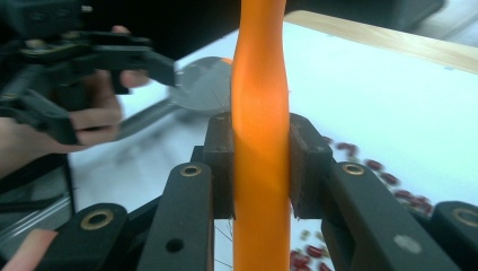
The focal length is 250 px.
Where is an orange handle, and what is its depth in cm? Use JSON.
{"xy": [259, 78], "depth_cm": 7.9}
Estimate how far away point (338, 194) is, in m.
0.067
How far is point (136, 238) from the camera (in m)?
0.064
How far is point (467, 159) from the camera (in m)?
0.236
